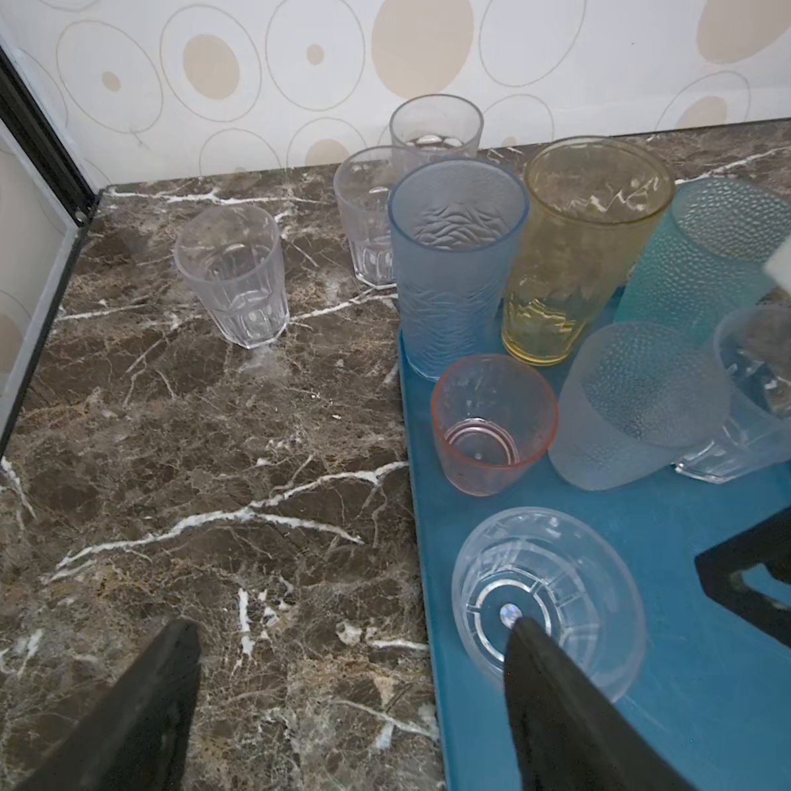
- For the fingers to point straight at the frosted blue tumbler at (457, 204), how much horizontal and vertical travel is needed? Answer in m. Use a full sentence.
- The sideways and vertical offset from the gripper's axis to the frosted blue tumbler at (457, 204) is 0.077m to the right and 0.062m up.
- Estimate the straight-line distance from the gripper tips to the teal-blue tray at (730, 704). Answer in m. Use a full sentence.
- Right now, the teal-blue tray at (730, 704) is 0.292m from the gripper tips.
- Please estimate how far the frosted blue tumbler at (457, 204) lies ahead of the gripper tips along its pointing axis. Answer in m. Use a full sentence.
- The fingertips would come level with the frosted blue tumbler at (457, 204) after a forward move of 0.259m.
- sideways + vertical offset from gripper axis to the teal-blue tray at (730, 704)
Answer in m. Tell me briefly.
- It's 0.219m to the right and 0.171m down.
